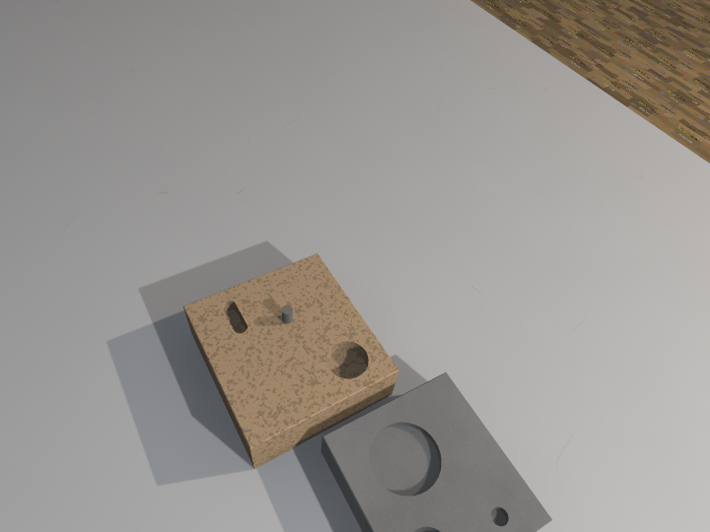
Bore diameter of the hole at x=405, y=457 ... 1.4in
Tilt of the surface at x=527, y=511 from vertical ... 90 degrees
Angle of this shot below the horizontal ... 51 degrees
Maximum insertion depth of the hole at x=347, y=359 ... 0.4in
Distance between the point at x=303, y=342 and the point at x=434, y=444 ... 3.3in
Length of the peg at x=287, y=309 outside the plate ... 0.4in
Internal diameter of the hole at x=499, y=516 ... 0.3in
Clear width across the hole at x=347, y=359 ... 0.9in
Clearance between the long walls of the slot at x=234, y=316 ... 0.3in
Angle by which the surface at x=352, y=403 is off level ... 90 degrees
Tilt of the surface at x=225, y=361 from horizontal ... 0 degrees
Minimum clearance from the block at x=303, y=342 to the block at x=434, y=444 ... 0.3in
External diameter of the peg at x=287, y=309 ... 0.2in
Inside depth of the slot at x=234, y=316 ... 0.4in
